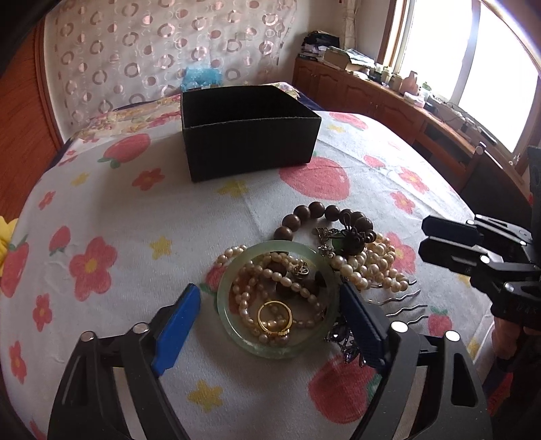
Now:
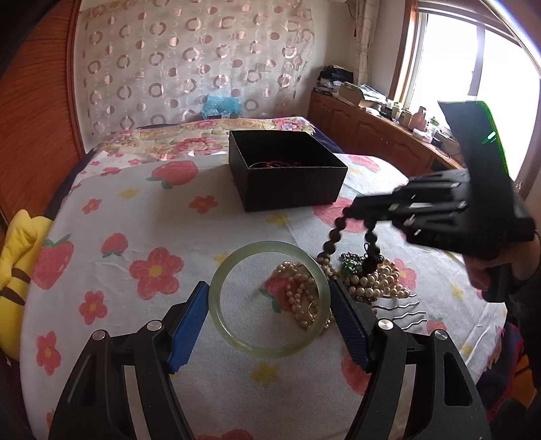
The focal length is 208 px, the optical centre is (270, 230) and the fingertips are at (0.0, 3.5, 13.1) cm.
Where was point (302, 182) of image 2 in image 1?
[261, 138]
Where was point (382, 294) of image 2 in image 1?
[371, 284]
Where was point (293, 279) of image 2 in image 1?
[245, 270]
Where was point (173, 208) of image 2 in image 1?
[117, 188]
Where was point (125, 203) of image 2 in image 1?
[75, 190]
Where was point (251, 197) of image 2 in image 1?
[197, 163]
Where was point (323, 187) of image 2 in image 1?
[291, 144]
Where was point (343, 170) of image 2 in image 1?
[314, 121]
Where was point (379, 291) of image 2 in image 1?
[365, 280]
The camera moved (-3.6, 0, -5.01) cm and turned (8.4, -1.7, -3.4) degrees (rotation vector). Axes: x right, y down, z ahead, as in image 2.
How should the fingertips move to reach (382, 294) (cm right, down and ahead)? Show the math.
In image 1: (371, 284)
Lens distortion: too large to triangulate
Estimated depth ≈ 16.6 cm
Right of the camera ≈ 10.4 cm
Down from the camera ≈ 5.9 cm
Offset = (right, down, depth) - fingertips = (10.4, 5.9, 16.6) - (0.0, 3.5, 13.1) = (10.4, 2.4, 3.5) cm
Between the fingers? no
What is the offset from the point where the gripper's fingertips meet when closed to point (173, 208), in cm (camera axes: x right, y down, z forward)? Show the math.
In image 1: (117, 188)
Lens distortion: too large to triangulate
Estimated depth ≈ 23.0 cm
Right of the camera ≈ -11.5 cm
Down from the camera ≈ -2.6 cm
Offset = (right, down, depth) - fingertips = (-11.5, -2.6, 23.0) - (0.0, 3.5, 13.1) = (-11.5, -6.1, 9.9) cm
Between the fingers? no
